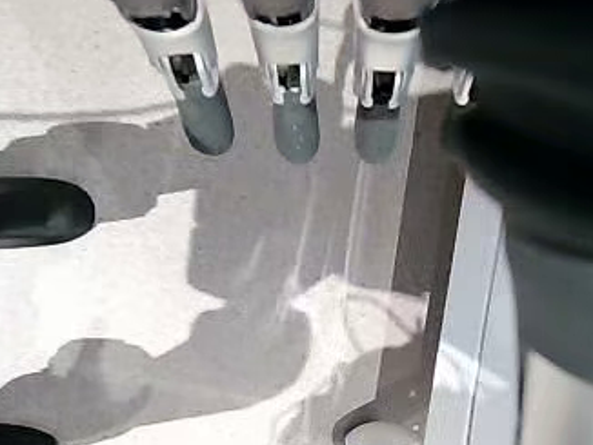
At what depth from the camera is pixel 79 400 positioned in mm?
608

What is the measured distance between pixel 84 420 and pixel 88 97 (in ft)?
1.14

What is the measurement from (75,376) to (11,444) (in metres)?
0.09

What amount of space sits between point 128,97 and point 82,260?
180 millimetres

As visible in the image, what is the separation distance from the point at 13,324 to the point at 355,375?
1.320 feet

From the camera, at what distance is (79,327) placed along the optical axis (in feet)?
2.00

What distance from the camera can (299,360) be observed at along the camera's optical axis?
68.9 centimetres

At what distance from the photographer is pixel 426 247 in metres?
0.73

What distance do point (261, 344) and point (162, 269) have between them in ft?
0.48

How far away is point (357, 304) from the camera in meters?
0.71

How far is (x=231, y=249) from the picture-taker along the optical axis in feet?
2.17

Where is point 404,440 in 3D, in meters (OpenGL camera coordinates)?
(0.144, -0.288, -0.697)

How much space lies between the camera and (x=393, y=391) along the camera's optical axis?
2.389 feet

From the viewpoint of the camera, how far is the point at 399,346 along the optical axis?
72.7cm

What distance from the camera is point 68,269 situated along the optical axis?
1.994ft

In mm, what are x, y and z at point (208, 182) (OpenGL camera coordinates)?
(-99, 44, -654)

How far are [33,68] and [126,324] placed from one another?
27.2 centimetres

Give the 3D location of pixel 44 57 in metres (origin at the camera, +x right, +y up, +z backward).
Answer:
(-0.247, 0.159, -0.603)
